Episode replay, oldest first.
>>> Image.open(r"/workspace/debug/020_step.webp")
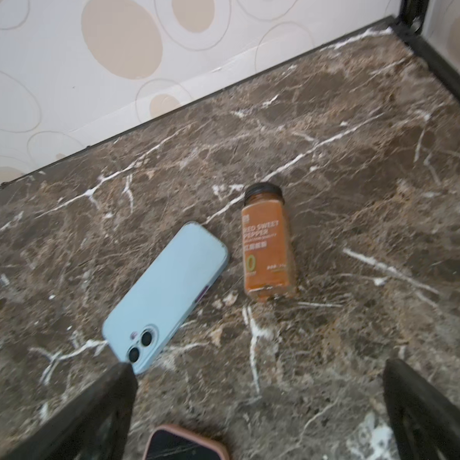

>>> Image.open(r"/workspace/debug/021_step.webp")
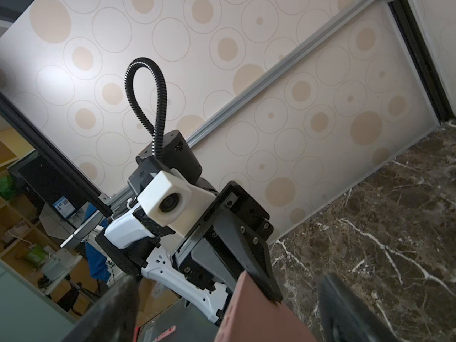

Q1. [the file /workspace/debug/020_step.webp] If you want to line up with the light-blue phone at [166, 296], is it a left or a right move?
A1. Left.

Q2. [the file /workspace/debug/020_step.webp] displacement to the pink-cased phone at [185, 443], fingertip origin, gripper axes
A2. Left: 5.9cm, down: 15.6cm, forward: 5.3cm.

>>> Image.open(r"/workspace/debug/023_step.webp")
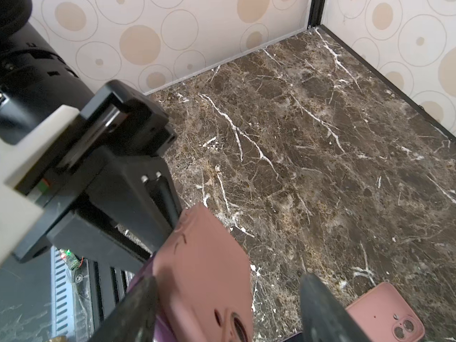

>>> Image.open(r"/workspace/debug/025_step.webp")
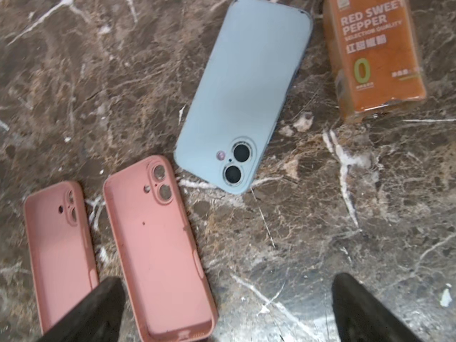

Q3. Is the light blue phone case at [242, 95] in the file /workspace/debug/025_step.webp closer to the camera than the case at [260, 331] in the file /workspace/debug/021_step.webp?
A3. Nope.

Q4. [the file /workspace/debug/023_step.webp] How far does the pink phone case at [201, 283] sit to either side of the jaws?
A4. Left: 1.2cm.

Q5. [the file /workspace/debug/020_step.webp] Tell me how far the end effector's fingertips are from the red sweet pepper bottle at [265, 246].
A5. 14.0cm.

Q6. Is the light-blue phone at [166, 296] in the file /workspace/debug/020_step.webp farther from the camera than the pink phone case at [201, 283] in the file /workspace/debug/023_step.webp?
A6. Yep.

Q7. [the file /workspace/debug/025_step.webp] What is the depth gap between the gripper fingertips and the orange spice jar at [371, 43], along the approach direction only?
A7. 9.4cm.

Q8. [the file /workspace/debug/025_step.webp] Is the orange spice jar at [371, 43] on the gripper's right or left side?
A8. Right.

